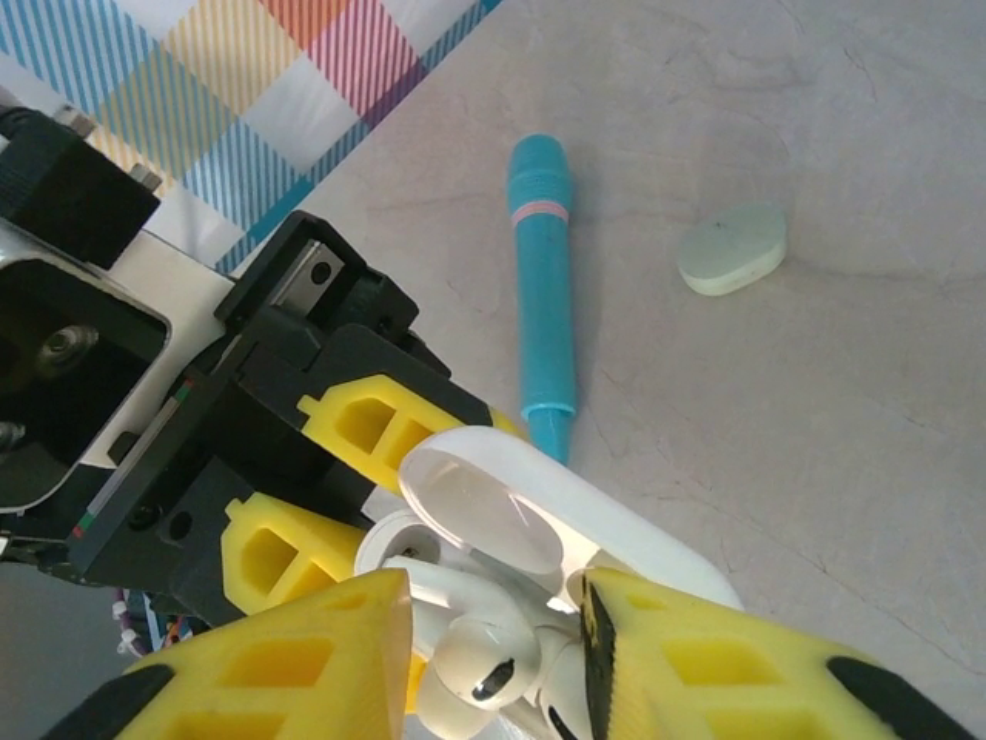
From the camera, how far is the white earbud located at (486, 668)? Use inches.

The depth is 3.6 in.

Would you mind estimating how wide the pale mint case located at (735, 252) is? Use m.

Close to 0.042 m.

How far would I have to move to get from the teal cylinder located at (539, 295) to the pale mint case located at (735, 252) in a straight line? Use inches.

I get 4.4 in.

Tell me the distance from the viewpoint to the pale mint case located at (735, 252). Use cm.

Depth: 32.5 cm.

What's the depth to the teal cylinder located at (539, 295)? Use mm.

371 mm from the camera.

